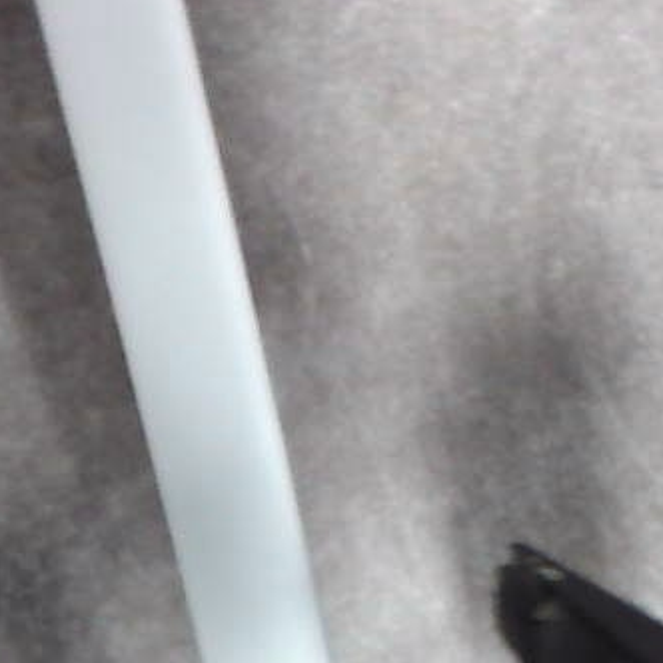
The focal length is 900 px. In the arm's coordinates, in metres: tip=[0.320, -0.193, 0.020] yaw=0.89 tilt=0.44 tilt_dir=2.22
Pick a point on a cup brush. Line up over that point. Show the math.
Cup brush: pixel (192, 394)
Spot straight below the gripper: (248, 578)
Offset right in the picture ≈ -0.009 m
Offset up in the picture ≈ 0.026 m
Picture right, in the arm's axes = (cos(yaw), sin(yaw)) = (cos(0.89), sin(0.89)) = (0.629, 0.777)
Picture up, in the arm's axes = (-sin(yaw), cos(yaw)) = (-0.777, 0.629)
Move = offset right × picture right + offset up × picture up = -0.009 × (0.629, 0.777) + 0.026 × (-0.777, 0.629) = (-0.026, 0.009) m
New position = tip + move = (0.320, -0.193) + (-0.026, 0.009) = (0.294, -0.184) m
Distance to move = √((-0.026)² + 0.009²) = 0.028 m
Already lined up (within 0.02 m)? 0.028 ≥ 0.02, so no
